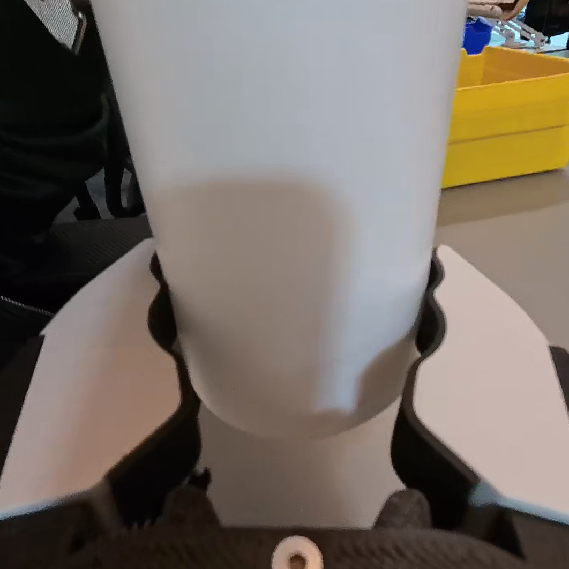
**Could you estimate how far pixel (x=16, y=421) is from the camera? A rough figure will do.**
From the viewpoint of this photo, pixel (x=16, y=421) is 3 inches away.

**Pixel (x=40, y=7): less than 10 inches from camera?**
yes

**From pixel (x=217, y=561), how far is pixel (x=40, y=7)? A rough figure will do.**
Pixel (x=217, y=561) and pixel (x=40, y=7) are 9 inches apart.

